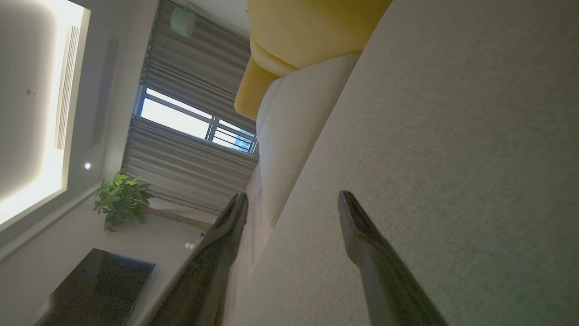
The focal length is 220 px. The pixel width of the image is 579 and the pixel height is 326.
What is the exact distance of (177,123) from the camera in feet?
11.892

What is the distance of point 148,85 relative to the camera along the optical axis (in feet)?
10.647

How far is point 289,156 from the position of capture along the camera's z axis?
64.9 centimetres

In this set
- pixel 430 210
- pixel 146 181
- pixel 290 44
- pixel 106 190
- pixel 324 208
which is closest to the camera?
pixel 430 210

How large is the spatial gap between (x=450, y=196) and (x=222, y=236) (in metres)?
0.145

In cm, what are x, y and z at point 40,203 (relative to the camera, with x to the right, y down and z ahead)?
(-289.8, 26.9, 245.0)

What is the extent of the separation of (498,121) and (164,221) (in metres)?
3.997

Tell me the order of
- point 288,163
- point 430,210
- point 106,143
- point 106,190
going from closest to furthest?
point 430,210 < point 288,163 < point 106,190 < point 106,143

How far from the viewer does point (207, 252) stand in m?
0.074

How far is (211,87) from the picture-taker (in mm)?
3341

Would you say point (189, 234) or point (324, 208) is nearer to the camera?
point (324, 208)

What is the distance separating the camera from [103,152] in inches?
134.46

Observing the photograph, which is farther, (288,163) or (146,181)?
(146,181)

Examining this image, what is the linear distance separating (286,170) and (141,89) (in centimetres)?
370.5

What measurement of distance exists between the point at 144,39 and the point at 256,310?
385.6 centimetres

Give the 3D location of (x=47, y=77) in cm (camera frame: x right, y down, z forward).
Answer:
(-255.4, -109.4, 219.8)

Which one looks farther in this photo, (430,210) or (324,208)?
(324,208)

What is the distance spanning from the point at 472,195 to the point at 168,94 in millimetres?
3958

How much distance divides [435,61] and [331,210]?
0.178 meters

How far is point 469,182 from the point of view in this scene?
5.37 inches

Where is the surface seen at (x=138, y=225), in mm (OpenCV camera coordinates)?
(-2191, 649, 3184)

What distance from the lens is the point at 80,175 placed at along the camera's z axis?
120.20 inches

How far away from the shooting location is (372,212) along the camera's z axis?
0.660 ft
